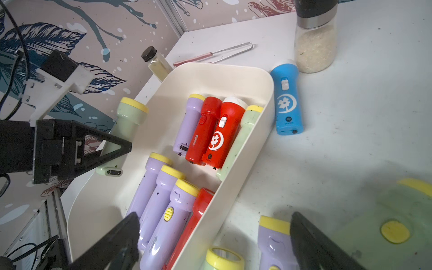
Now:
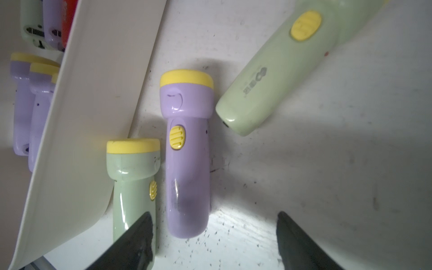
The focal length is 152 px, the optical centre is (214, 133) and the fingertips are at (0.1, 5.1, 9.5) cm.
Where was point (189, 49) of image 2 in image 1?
[275, 188]
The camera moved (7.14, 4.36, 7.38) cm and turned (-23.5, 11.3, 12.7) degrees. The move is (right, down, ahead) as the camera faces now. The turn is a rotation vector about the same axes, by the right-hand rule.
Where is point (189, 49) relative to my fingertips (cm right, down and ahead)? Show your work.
Same point in image 1: (275, 188)
Lens distortion: small, but non-square pixels can throw off triangulation
Depth by eye ≈ 16.0 cm
Right of the camera ≈ -2.7 cm
Down from the camera ≈ -8.2 cm
Offset = (right, down, depth) - fingertips = (-2.7, -8.2, 16.0) - (0.1, 5.1, 9.5) = (-2.8, -13.3, 6.5) cm
Would the fingertips close on that exact spot? no
